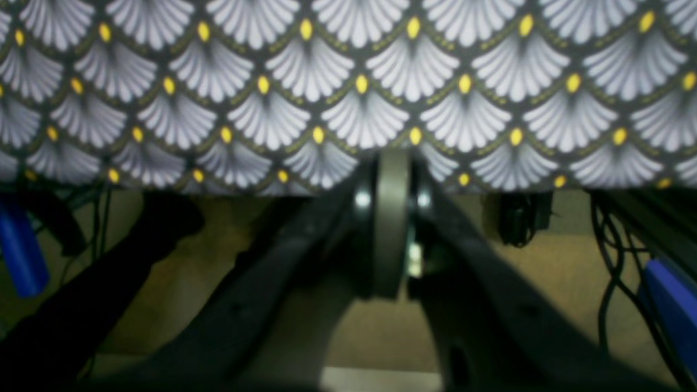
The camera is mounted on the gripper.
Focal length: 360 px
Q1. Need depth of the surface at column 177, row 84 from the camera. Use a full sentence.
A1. The estimated depth of the surface at column 177, row 84 from the camera is 15.1 cm.

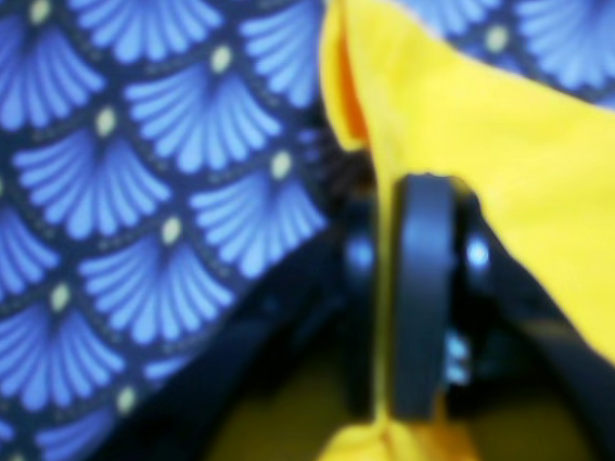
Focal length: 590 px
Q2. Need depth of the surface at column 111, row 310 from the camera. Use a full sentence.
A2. The estimated depth of the surface at column 111, row 310 from the camera is 14.0 cm.

